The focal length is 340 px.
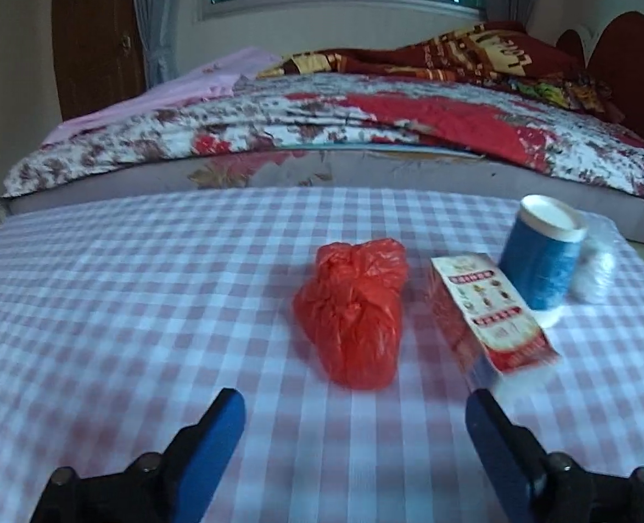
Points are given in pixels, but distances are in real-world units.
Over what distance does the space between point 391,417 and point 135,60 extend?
88.98 inches

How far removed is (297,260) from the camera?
29.8cm

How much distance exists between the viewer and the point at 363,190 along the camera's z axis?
409 mm

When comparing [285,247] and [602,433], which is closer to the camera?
[602,433]

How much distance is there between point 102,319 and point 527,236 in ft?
1.120

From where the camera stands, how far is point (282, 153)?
0.467 metres

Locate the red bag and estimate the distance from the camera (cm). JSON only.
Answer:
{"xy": [350, 311], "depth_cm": 18.6}

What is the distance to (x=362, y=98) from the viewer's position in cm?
49.6

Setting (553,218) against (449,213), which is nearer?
(553,218)

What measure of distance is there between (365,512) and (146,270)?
283 mm

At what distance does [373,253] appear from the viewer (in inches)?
8.54

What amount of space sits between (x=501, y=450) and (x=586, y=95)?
4.819ft

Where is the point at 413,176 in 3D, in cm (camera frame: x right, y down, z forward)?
(12.8, -12.5, 46.0)

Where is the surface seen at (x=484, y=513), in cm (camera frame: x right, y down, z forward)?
(8.0, 12.5, 11.8)

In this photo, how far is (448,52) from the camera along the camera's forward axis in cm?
121.8

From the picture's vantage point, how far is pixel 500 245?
308mm

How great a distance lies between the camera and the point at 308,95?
1.699ft

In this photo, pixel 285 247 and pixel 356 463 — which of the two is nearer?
pixel 356 463
